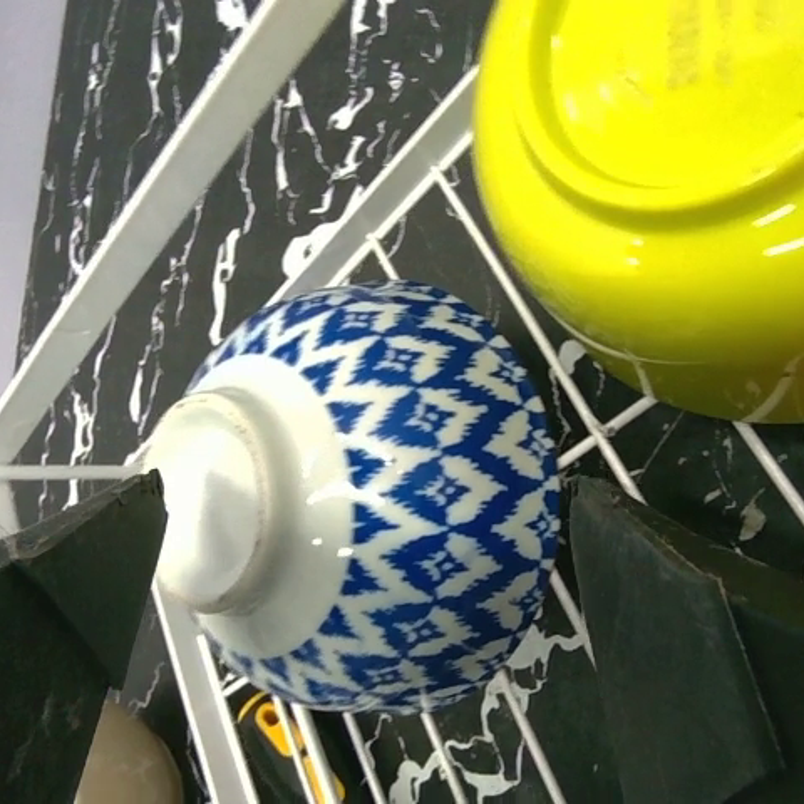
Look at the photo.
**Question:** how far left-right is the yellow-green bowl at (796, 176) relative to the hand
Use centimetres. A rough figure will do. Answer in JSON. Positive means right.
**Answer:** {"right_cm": 6}

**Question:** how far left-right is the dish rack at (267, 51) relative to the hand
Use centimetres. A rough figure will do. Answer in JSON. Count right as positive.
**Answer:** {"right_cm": -2}

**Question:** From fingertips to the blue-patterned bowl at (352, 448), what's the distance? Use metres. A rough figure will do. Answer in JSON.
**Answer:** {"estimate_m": 0.01}

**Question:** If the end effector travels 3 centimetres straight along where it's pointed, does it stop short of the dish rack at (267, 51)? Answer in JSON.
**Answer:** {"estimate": true}

